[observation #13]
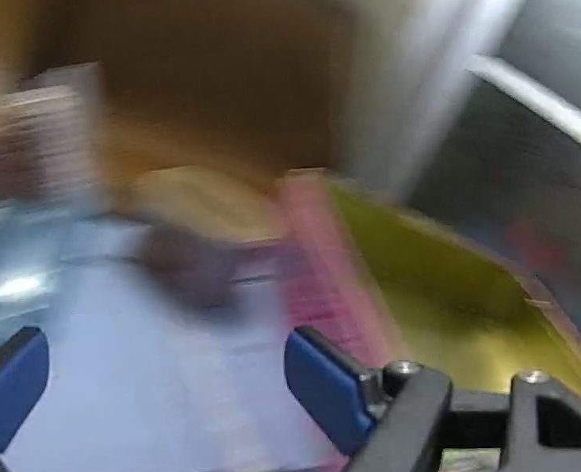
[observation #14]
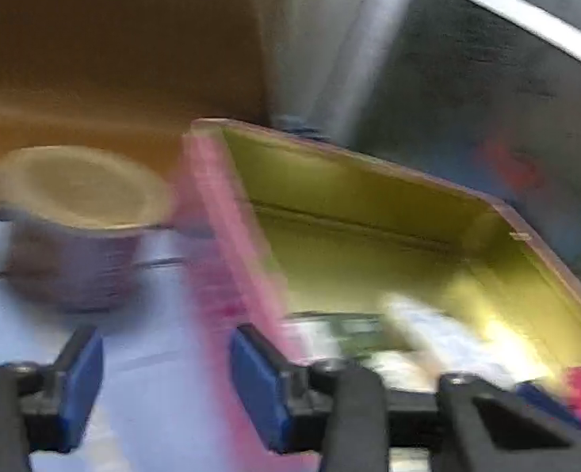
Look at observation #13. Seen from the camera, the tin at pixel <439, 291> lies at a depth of 0.566 m.
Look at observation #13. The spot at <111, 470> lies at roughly 0.224 m from the camera.
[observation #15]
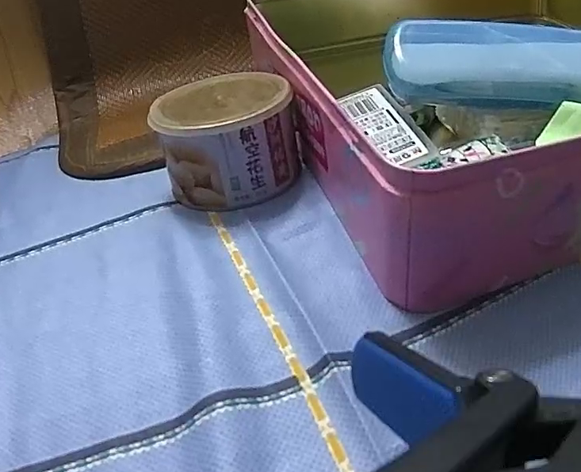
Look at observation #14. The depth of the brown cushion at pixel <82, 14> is 0.418 m.
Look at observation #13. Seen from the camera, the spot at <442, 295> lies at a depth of 0.569 m.
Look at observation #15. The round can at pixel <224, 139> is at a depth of 0.307 m.
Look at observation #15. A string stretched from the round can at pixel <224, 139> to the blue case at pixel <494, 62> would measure 0.156 m.
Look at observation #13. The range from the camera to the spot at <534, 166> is 0.653 m.
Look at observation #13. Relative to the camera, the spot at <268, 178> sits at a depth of 0.608 m.
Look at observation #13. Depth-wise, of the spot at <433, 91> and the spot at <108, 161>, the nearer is the spot at <108, 161>.
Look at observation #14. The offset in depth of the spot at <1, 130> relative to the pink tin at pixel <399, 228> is -0.098 m.
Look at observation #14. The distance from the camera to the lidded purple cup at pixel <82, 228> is 0.256 m.
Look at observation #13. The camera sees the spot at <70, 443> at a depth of 0.223 m.
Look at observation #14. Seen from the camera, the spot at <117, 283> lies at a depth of 0.284 m.
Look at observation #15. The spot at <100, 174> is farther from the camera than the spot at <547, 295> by 0.138 m.
